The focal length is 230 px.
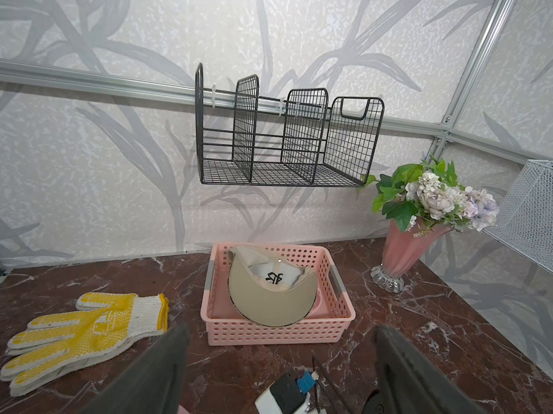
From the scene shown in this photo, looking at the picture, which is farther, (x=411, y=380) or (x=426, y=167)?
(x=426, y=167)

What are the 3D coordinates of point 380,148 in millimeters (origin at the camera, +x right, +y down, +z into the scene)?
(332, -174, 736)

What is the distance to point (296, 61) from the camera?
545mm

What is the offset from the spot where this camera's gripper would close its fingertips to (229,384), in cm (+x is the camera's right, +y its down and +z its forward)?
(-8.2, 23.6, 30.5)

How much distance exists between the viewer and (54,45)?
41.1 centimetres

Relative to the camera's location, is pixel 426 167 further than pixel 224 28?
Yes

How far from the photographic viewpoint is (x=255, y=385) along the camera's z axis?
1.329ft

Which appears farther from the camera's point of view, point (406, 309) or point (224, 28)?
point (406, 309)

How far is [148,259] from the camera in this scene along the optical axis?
1.990ft

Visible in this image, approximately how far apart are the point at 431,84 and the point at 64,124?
0.92 metres

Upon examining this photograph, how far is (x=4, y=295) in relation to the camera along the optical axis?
47.5 cm

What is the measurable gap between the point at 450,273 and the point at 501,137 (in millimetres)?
413

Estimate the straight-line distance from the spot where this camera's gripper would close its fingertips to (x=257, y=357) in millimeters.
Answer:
414

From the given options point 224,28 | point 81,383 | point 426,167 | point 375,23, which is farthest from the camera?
point 375,23

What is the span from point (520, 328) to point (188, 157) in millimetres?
947

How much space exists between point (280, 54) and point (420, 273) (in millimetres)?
717

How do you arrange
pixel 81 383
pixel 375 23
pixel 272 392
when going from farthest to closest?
pixel 375 23 → pixel 81 383 → pixel 272 392

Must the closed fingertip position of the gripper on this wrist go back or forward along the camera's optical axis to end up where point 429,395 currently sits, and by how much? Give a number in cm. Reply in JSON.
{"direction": "back", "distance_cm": 3.4}

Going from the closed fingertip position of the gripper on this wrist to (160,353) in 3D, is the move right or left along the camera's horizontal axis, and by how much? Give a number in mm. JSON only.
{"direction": "left", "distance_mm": 40}

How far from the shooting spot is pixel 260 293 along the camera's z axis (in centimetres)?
44.3

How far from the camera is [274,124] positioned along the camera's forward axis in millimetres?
588

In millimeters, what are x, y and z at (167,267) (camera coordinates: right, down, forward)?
(-277, 145, 595)

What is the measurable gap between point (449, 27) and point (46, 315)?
112.8 centimetres

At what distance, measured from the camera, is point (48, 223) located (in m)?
0.54

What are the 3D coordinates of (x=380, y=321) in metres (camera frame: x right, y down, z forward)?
(0.250, 0.258, 0.555)

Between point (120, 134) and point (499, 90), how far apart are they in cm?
97.4

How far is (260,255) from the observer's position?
0.58 meters
